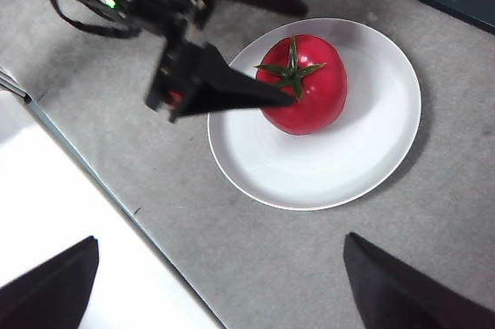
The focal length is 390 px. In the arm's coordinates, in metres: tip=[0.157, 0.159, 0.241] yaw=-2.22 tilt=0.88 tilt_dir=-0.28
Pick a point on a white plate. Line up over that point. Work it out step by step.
White plate: at (322, 170)
Where the gripper would land: (331, 301)
Offset right in the picture ≈ 0.005 m (measured in the arm's xy plane; from this camera angle, the point appears left of the landing spot)
Offset up in the picture ≈ 0.106 m
Picture right, in the arm's axes = (cos(yaw), sin(yaw)) = (cos(-2.22), sin(-2.22)) = (-0.605, -0.797)
Picture up, in the arm's axes = (-sin(yaw), cos(yaw)) = (0.797, -0.605)
Move = offset right · picture right + offset up · picture up = 0.005 · (-0.605, -0.797) + 0.106 · (0.797, -0.605) = (0.081, -0.068) m
Target = tip + move = (0.157, 0.159) + (0.081, -0.068) = (0.238, 0.091) m
Length of the move = √(0.081² + (-0.068)²) = 0.106 m
Lined up before moving (within 0.02 m)? 0.106 ≥ 0.02, so no
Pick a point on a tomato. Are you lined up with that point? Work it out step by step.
Tomato: at (303, 65)
Where the gripper would land: (331, 301)
Offset right in the picture ≈ 0.007 m (measured in the arm's xy plane; from this camera angle, the point appears left of the landing spot)
Offset up in the picture ≈ 0.167 m
Picture right, in the arm's axes = (cos(yaw), sin(yaw)) = (cos(-2.22), sin(-2.22)) = (-0.605, -0.797)
Picture up, in the arm's axes = (-sin(yaw), cos(yaw)) = (0.797, -0.605)
Move = offset right · picture right + offset up · picture up = 0.007 · (-0.605, -0.797) + 0.167 · (0.797, -0.605) = (0.129, -0.107) m
Target = tip + move = (0.157, 0.159) + (0.129, -0.107) = (0.286, 0.052) m
Length of the move = √(0.129² + (-0.107)²) = 0.168 m
Lined up (within 0.02 m)? 0.168 ≥ 0.02, so no
